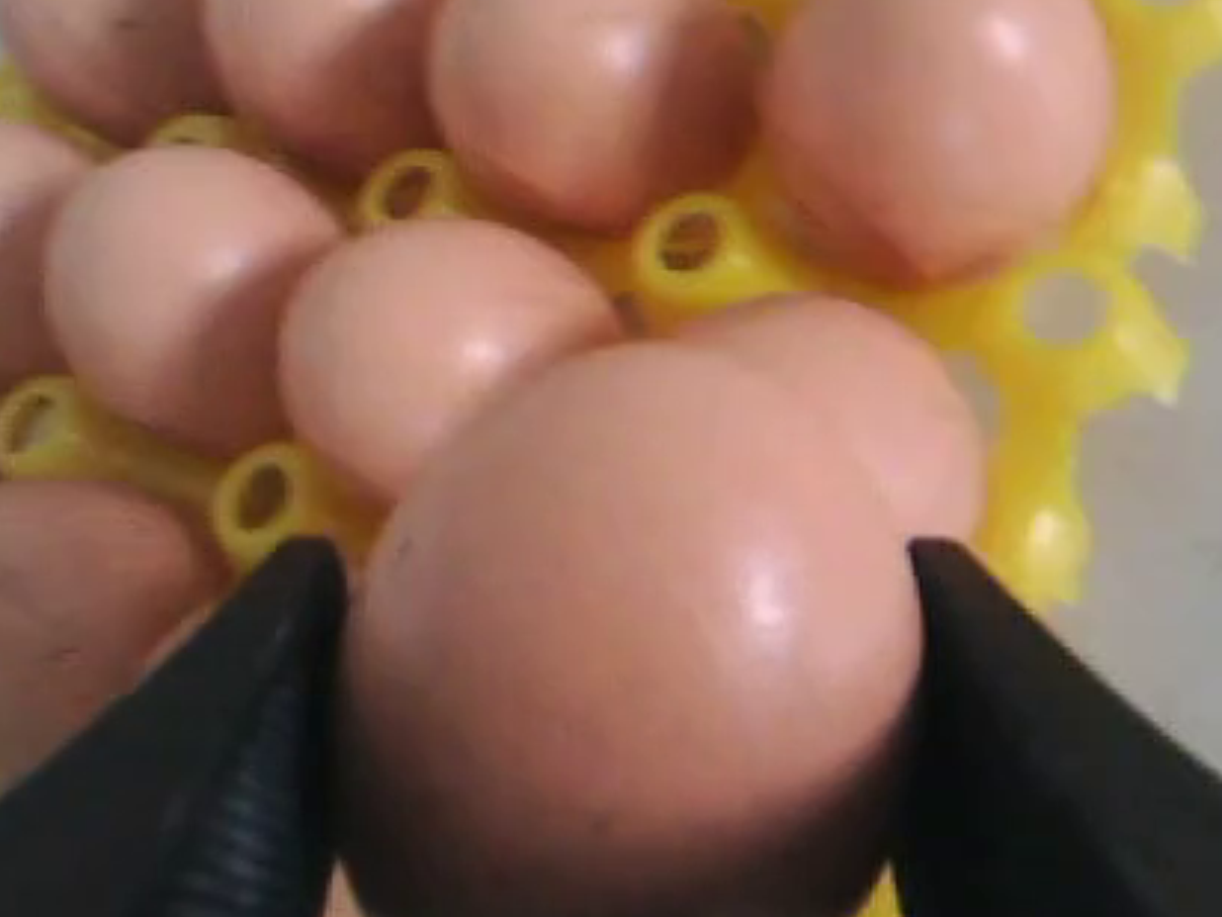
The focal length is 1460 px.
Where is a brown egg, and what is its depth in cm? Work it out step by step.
Location: (636, 639)
Edges: (342, 685), (912, 685)
Apparent size = 912 - 342 = 570 px
Actual size ≈ 3.8 cm
Distance = focal length * actual size / apparent size = 1460 * 3.8 / 570 = 9.7 cm
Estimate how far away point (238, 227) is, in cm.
20.6
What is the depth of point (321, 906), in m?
0.110
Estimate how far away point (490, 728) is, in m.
0.090
